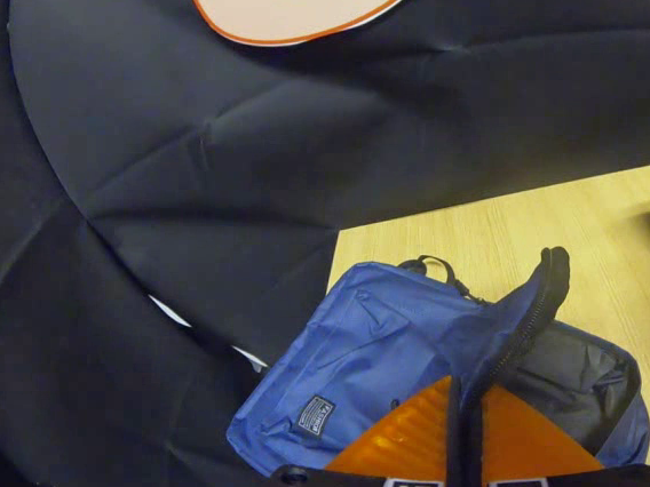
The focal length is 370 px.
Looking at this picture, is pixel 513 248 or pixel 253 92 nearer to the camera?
pixel 253 92

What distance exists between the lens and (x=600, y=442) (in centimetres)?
21.9

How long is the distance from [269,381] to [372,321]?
144mm

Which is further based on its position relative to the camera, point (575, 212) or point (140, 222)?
point (140, 222)

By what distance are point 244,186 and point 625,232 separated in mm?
605

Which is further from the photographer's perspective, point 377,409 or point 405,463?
point 377,409

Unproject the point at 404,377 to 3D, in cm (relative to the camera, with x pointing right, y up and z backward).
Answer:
(7.3, -15.7, -34.8)

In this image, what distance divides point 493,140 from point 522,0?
0.240 m

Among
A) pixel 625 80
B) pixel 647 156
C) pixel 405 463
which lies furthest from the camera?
pixel 647 156

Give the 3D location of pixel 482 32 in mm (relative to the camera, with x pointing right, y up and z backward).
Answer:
(157, 275, -323)

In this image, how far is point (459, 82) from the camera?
39.2cm

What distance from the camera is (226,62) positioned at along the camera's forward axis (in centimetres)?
40.7

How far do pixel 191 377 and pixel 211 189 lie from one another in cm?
40.9

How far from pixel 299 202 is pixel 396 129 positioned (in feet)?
0.741

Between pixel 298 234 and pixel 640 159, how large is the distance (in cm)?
65.0

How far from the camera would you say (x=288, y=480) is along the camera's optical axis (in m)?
0.074

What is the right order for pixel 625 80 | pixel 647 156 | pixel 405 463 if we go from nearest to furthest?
pixel 405 463
pixel 625 80
pixel 647 156

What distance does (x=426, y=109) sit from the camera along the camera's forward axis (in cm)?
43.9

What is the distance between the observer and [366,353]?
1.249 ft

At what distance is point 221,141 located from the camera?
1.648 ft

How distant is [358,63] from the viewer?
0.394 m

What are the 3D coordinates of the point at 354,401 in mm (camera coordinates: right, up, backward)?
(18, -183, -345)

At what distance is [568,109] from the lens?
0.388 metres
